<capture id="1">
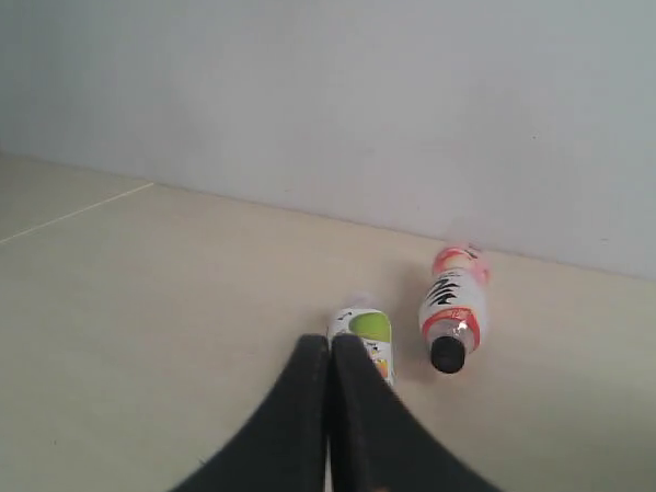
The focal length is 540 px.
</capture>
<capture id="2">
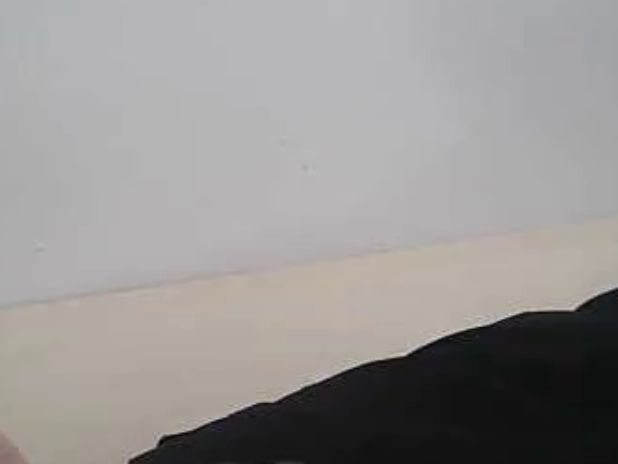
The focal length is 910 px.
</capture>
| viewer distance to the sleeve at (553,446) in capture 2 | 13 in |
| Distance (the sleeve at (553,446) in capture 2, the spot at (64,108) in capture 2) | 17 in |
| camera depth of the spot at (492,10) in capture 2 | 26 in |
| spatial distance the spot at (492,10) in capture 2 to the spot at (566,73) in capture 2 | 3 in |
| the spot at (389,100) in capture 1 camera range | 29 in |
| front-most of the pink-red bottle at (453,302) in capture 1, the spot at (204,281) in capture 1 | the pink-red bottle at (453,302) in capture 1 |
